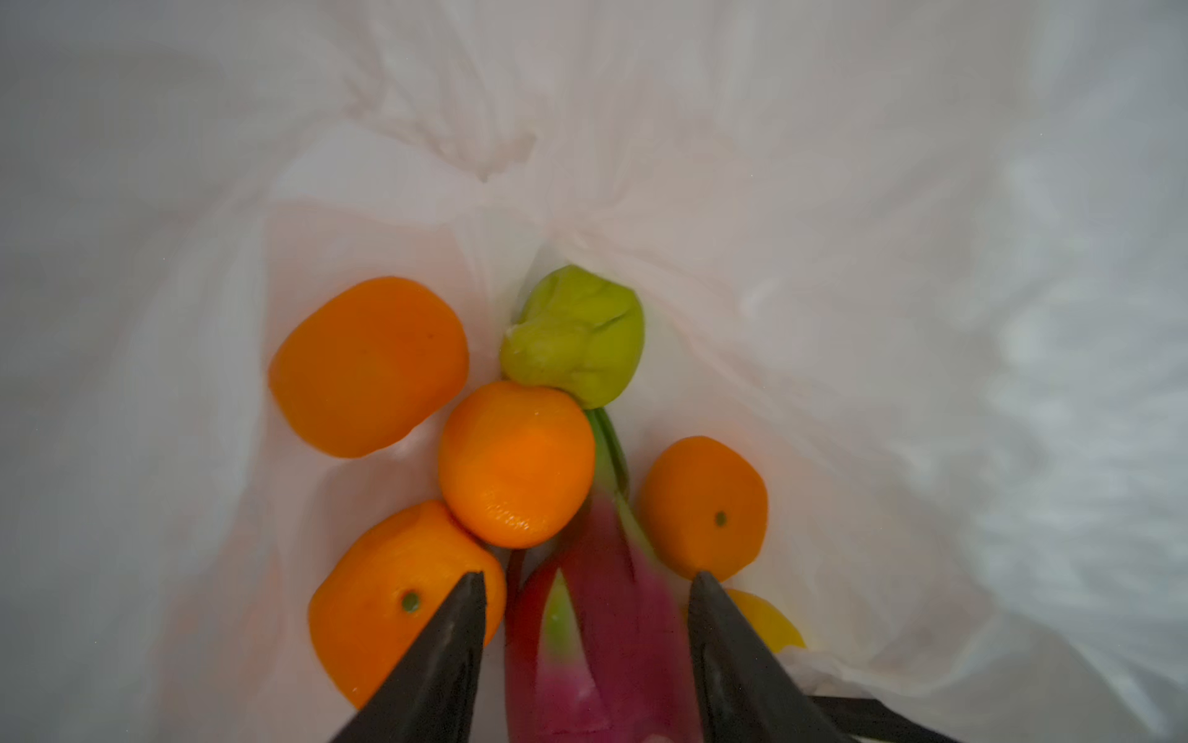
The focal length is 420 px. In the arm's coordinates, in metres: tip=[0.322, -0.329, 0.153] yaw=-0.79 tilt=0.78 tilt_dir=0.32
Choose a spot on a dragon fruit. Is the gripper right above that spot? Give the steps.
Dragon fruit: pixel (610, 618)
Going straight down, the gripper lands at: (493, 535)
Gap right in the image ≈ 0.044 m
Gap up in the image ≈ -0.029 m
Image right, in the arm's axes = (cos(yaw), sin(yaw)) = (cos(-0.79), sin(-0.79)) = (0.704, -0.710)
Image up, in the arm's axes = (-sin(yaw), cos(yaw)) = (0.710, 0.704)
Move = gap right * image right + gap up * image up = 0.044 * (0.704, -0.710) + (-0.029) * (0.710, 0.704) = (0.010, -0.052) m
Goal = tip + move = (0.322, -0.329) + (0.010, -0.052) = (0.332, -0.381) m
Length of the move = sqrt(0.010^2 + (-0.052)^2) = 0.053 m
Lined up (within 0.02 m)? 0.053 >= 0.02, so no
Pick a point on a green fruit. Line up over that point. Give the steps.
Green fruit: pixel (574, 334)
Going straight down, the gripper lands at: (493, 535)
Gap right in the image ≈ 0.030 m
Gap up in the image ≈ 0.083 m
Image right, in the arm's axes = (cos(yaw), sin(yaw)) = (cos(-0.79), sin(-0.79)) = (0.704, -0.710)
Image up, in the arm's axes = (-sin(yaw), cos(yaw)) = (0.710, 0.704)
Move = gap right * image right + gap up * image up = 0.030 * (0.704, -0.710) + 0.083 * (0.710, 0.704) = (0.080, 0.037) m
Goal = tip + move = (0.322, -0.329) + (0.080, 0.037) = (0.402, -0.292) m
Length of the move = sqrt(0.080^2 + 0.037^2) = 0.088 m
Lined up already (within 0.02 m)? 0.088 >= 0.02, so no
